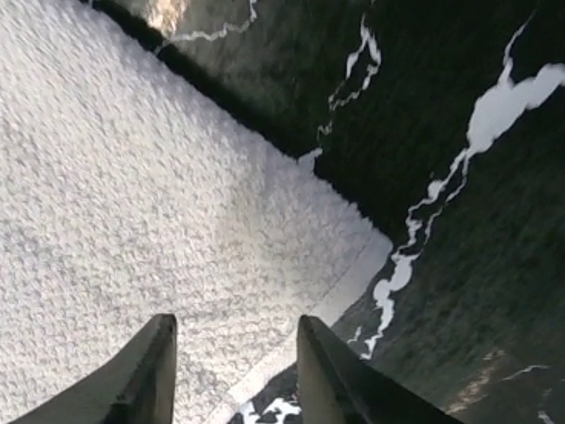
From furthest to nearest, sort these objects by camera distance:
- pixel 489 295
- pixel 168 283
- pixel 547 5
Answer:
1. pixel 168 283
2. pixel 489 295
3. pixel 547 5

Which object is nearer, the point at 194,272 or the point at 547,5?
the point at 547,5

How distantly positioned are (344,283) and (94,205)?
0.084 metres

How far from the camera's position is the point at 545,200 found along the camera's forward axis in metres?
0.161

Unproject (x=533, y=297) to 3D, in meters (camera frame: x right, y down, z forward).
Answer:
(0.069, 0.024, 0.170)

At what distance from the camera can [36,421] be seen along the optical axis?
0.259ft

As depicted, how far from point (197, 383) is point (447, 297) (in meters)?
0.090

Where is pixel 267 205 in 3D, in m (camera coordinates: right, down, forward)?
(-0.005, -0.002, 0.178)

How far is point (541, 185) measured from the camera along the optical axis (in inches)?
6.30

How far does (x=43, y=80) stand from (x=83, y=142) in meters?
0.022

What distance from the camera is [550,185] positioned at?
0.524ft

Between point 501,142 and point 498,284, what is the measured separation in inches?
1.58

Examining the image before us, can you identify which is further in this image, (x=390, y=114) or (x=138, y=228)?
(x=138, y=228)

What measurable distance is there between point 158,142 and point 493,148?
9.4 centimetres

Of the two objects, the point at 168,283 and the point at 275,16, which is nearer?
the point at 275,16

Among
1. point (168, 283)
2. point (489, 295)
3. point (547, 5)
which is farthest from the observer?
point (168, 283)

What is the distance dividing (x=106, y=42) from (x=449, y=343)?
13.3cm

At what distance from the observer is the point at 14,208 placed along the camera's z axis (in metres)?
0.199

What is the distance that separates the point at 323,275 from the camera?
182 millimetres

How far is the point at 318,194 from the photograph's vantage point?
174 mm

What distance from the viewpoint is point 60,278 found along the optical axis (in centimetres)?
20.5

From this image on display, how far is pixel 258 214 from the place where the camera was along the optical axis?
180 millimetres

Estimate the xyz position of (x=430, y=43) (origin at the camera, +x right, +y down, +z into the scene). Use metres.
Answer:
(0.037, -0.042, 0.155)
